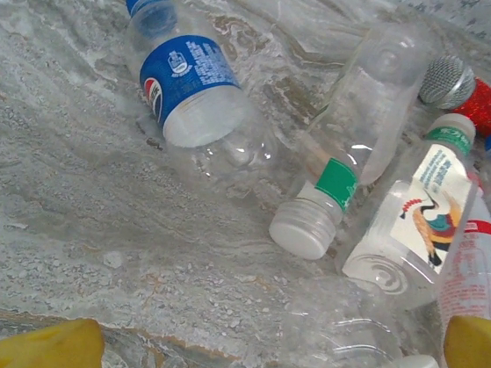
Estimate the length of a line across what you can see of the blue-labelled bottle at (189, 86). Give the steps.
Actual size ≈ 5.3 cm
Opposite edges: (150, 104), (230, 68)
Apparent size = √((230 - 150)² + (104 - 68)²) = 88 px
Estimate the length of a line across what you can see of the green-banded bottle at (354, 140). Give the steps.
Actual size ≈ 6.1 cm
Opposite edges: (316, 117), (389, 163)
Apparent size = √((389 - 316)² + (163 - 117)²) = 86 px
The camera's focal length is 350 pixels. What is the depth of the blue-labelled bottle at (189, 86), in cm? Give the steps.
Depth = focal length · actual size / apparent size = 350 · 5.3 / 88 = 21.1 cm
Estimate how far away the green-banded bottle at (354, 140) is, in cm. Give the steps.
Depth = focal length · actual size / apparent size = 350 · 6.1 / 86 = 24.8 cm
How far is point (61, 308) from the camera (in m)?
0.183
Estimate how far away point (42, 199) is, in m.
0.198
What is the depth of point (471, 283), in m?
0.241
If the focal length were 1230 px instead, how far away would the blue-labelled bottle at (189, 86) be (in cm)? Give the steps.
Depth = focal length · actual size / apparent size = 1230 · 5.3 / 88 = 74.1 cm
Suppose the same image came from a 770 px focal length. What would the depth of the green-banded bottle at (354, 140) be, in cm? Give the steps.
Depth = focal length · actual size / apparent size = 770 · 6.1 / 86 = 54.6 cm
